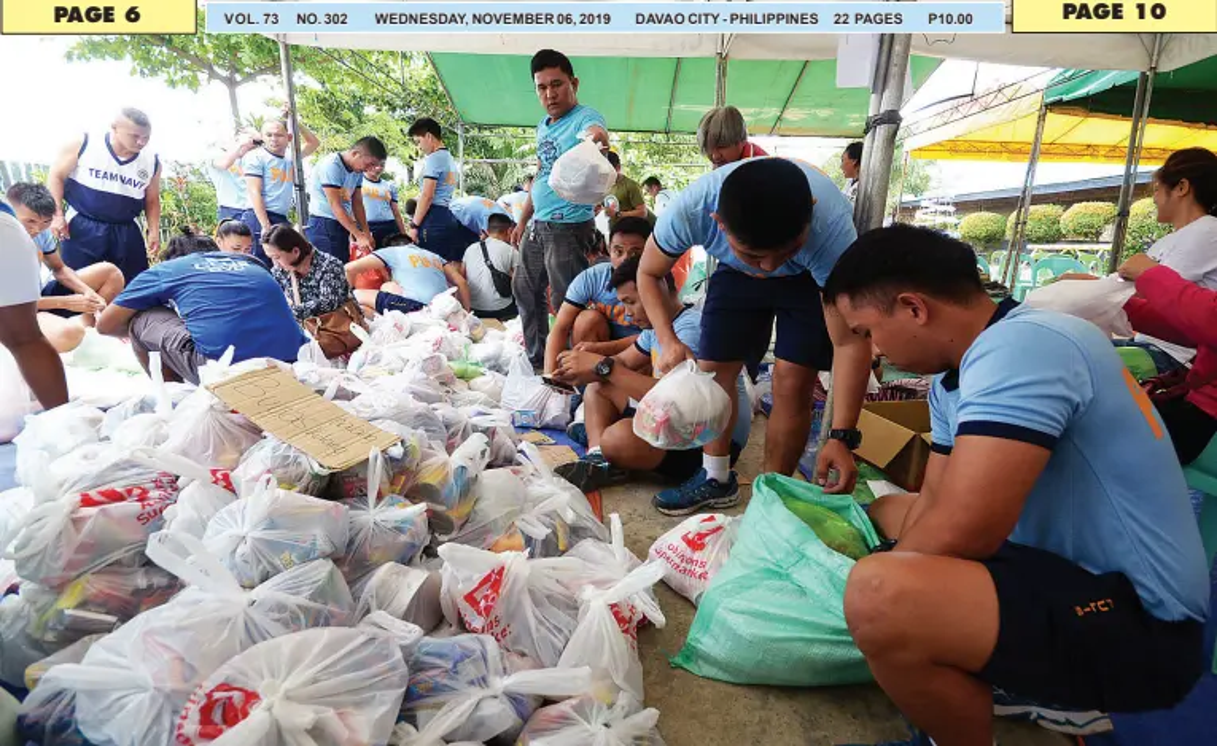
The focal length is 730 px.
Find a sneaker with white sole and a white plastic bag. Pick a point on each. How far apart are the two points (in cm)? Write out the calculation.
Sneaker with white sole: pixel (1050, 714), depth ~ 139.4 cm
White plastic bag: pixel (514, 598), depth ~ 140.2 cm
Offset in the image plane ~ 104.3 cm
Depth offset = 140.2 - 139.4 = 0.8 cm
Straight-line distance = sqrt(offset in the image plane**2 + depth offset**2) = sqrt(104.3**2 + 0.8**2) = 104.3 cm
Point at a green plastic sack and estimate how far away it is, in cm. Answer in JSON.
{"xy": [780, 598], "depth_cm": 147.4}
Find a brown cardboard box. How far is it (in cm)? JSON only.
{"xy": [896, 439], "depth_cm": 250.6}
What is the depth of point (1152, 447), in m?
1.084
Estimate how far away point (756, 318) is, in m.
2.268
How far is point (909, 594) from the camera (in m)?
1.136
